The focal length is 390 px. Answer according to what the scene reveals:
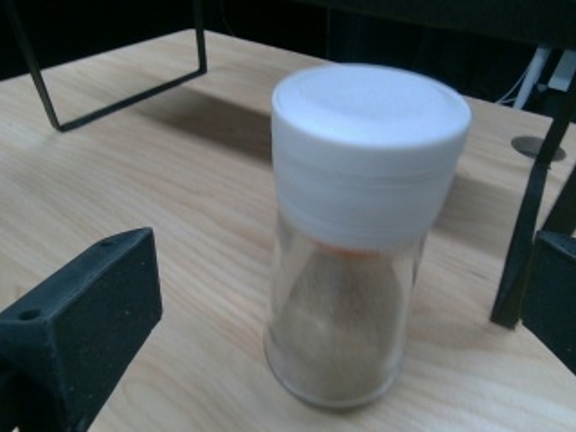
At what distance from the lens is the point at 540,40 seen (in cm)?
11.0

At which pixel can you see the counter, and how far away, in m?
(60, 180), 0.277 m

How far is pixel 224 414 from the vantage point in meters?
0.158

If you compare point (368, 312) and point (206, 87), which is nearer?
point (368, 312)

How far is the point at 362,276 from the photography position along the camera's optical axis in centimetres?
13.1

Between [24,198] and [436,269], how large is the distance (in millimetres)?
263

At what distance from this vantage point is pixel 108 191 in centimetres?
27.0

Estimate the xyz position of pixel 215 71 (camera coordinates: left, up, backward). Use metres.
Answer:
(0.082, 0.165, -0.448)

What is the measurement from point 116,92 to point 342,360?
0.354 metres

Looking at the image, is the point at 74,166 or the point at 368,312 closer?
the point at 368,312

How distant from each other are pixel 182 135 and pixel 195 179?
0.066 meters

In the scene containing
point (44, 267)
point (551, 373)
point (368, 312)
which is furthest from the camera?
point (44, 267)

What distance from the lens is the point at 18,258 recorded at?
221mm

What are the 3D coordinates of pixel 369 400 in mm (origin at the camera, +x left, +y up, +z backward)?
(-34, -76, -160)

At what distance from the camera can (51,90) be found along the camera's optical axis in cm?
38.6

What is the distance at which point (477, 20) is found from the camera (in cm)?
11.4

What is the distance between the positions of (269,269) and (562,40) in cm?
16.4

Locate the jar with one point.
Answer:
(357, 243)

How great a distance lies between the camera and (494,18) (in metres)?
0.112
